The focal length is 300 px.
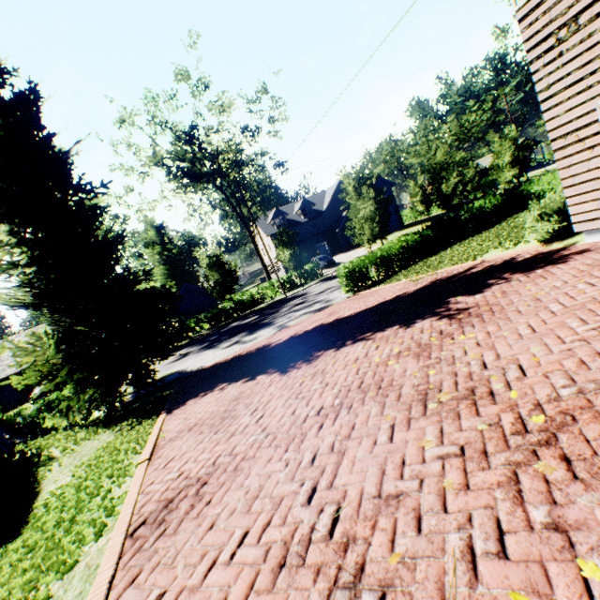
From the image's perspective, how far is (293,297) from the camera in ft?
88.3

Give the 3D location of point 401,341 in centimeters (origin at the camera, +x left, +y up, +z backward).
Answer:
(-186, -76, -547)

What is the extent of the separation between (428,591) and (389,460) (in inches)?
43.3

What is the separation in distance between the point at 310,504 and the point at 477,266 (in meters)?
8.41

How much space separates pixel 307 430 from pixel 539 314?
3.66 m

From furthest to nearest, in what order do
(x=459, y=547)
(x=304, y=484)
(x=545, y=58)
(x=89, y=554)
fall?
(x=545, y=58)
(x=89, y=554)
(x=304, y=484)
(x=459, y=547)

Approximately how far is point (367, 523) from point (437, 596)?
0.65 m

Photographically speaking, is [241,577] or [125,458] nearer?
[241,577]

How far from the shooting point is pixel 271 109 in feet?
89.5

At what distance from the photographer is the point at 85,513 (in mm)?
4293

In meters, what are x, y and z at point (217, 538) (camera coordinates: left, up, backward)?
(0.75, -2.19, -2.76)

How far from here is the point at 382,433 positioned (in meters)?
3.21

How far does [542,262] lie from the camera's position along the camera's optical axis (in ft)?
21.0

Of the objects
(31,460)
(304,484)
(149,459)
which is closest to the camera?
(304,484)

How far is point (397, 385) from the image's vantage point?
13.2 feet

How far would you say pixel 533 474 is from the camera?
2.09 m

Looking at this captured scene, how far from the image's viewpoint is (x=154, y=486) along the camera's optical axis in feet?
13.8

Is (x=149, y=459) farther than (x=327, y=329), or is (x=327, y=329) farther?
(x=327, y=329)

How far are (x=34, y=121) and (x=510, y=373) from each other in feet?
53.1

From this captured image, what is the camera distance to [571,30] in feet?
17.0

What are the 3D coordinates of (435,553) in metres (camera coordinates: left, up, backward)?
(-0.85, -1.59, -1.88)

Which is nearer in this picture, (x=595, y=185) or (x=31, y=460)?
(x=595, y=185)

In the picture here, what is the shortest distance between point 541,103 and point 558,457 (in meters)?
6.97
